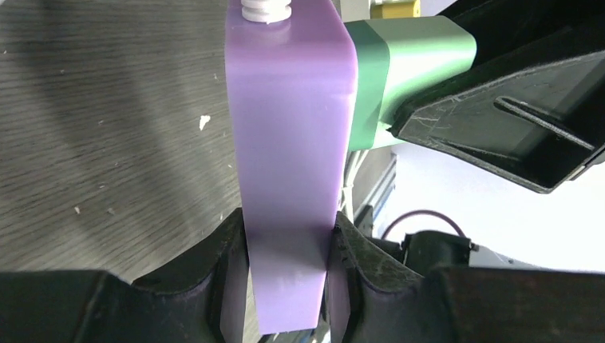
Guess how far the purple rectangular socket bar located at (288, 141) is from the lens.
9.0 cm
How much distance separates the camera from pixel (455, 125)?
12.3 cm
Would you say pixel (183, 39) or the pale green block-shaped plug located at (407, 79) is farther from the camera?
pixel (183, 39)
Estimate the real-world distance between the purple rectangular socket bar located at (288, 141) and the pale green block-shaped plug located at (407, 79).
4.7 cm
Please tell me the depth of pixel (186, 298) as seen from the camera.
5.4 cm
Is pixel (567, 30) farther from the camera than pixel (361, 212)?
nope
How far into the scene is pixel (543, 33), counting from the camera?
13.6 cm
Measure pixel (455, 125) to pixel (567, 30), straight line.
4.6 cm
